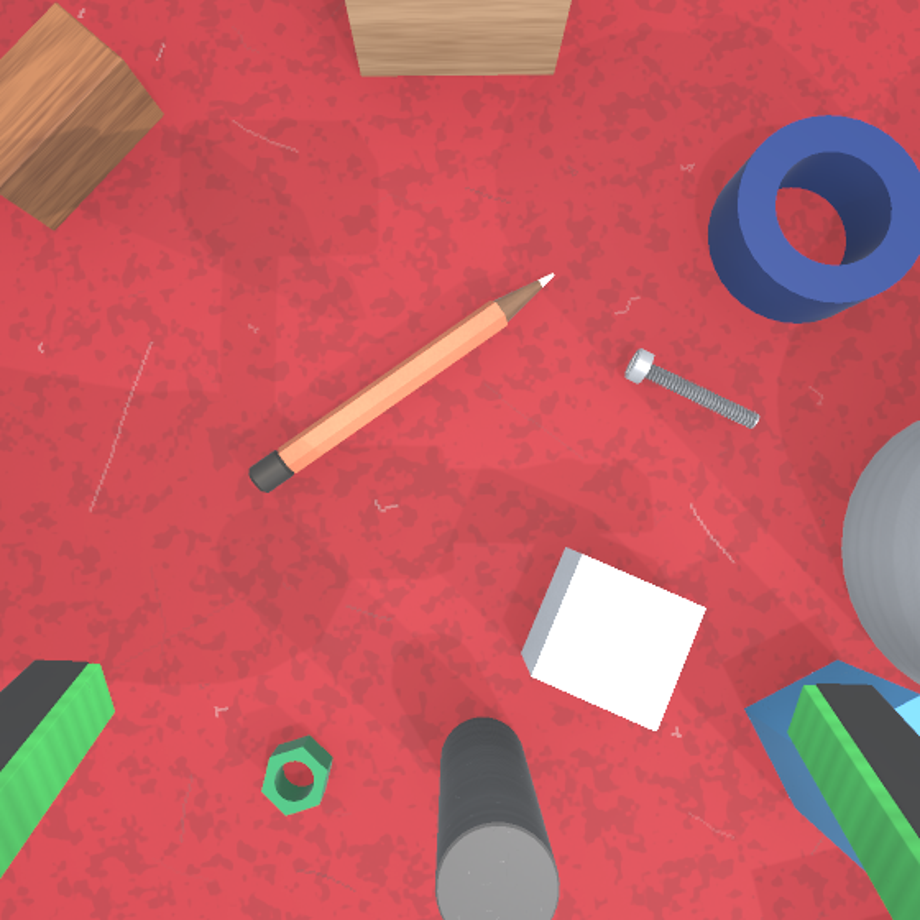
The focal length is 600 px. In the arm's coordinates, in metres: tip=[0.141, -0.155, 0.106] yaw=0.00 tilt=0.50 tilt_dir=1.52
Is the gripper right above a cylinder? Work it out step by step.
Cylinder: pixel (492, 830)
Spot straight below the gripper: (449, 604)
Gap right in the image ≈ 0.009 m
Gap up in the image ≈ -0.033 m
Image right, in the arm's axes = (cos(yaw), sin(yaw)) = (cos(0.00), sin(0.00)) = (1.000, 0.000)
Image up, in the arm's axes = (-sin(yaw), cos(yaw)) = (0.000, 1.000)
Move = gap right × image right + gap up × image up = 0.009 × (1.000, 0.000) + (-0.033) × (0.000, 1.000) = (0.009, -0.033) m
Goal = tip + move = (0.141, -0.155) + (0.009, -0.033) = (0.150, -0.188) m
Distance to move = √(0.009² + (-0.033)²) = 0.034 m
Lined up (within 0.02 m)? 0.034 ≥ 0.02, so no
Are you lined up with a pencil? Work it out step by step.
Pencil: pixel (390, 388)
Spot straight below the gripper: (449, 604)
Gap right in the image ≈ -0.018 m
Gap up in the image ≈ 0.061 m
Image right, in the arm's axes = (cos(yaw), sin(yaw)) = (cos(0.00), sin(0.00)) = (1.000, 0.000)
Image up, in the arm's axes = (-sin(yaw), cos(yaw)) = (0.000, 1.000)
Move = gap right × image right + gap up × image up = -0.018 × (1.000, 0.000) + 0.061 × (0.000, 1.000) = (-0.018, 0.061) m
Goal = tip + move = (0.141, -0.155) + (-0.018, 0.061) = (0.123, -0.094) m
Distance to move = √((-0.018)² + 0.061²) = 0.064 m
Lined up (within 0.02 m)? 0.064 ≥ 0.02, so no
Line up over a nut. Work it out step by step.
Nut: pixel (293, 792)
Spot straight below the gripper: (449, 604)
Gap right in the image ≈ -0.042 m
Gap up in the image ≈ -0.052 m
Image right, in the arm's axes = (cos(yaw), sin(yaw)) = (cos(0.00), sin(0.00)) = (1.000, 0.000)
Image up, in the arm's axes = (-sin(yaw), cos(yaw)) = (0.000, 1.000)
Move = gap right × image right + gap up × image up = -0.042 × (1.000, 0.000) + (-0.052) × (0.000, 1.000) = (-0.042, -0.052) m
Goal = tip + move = (0.141, -0.155) + (-0.042, -0.052) = (0.099, -0.207) m
Distance to move = √((-0.042)² + (-0.052)²) = 0.067 m
Lined up already (within 0.02 m)? 0.067 ≥ 0.02, so no
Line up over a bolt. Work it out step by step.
Bolt: pixel (687, 388)
Spot straight below the gripper: (449, 604)
Gap right in the image ≈ 0.067 m
Gap up in the image ≈ 0.064 m
Image right, in the arm's axes = (cos(yaw), sin(yaw)) = (cos(0.00), sin(0.00)) = (1.000, 0.000)
Image up, in the arm's axes = (-sin(yaw), cos(yaw)) = (0.000, 1.000)
Move = gap right × image right + gap up × image up = 0.067 × (1.000, 0.000) + 0.064 × (0.000, 1.000) = (0.067, 0.064) m
Goal = tip + move = (0.141, -0.155) + (0.067, 0.064) = (0.208, -0.091) m
Distance to move = √(0.067² + 0.064²) = 0.093 m
Lined up already (within 0.02 m)? 0.093 ≥ 0.02, so no
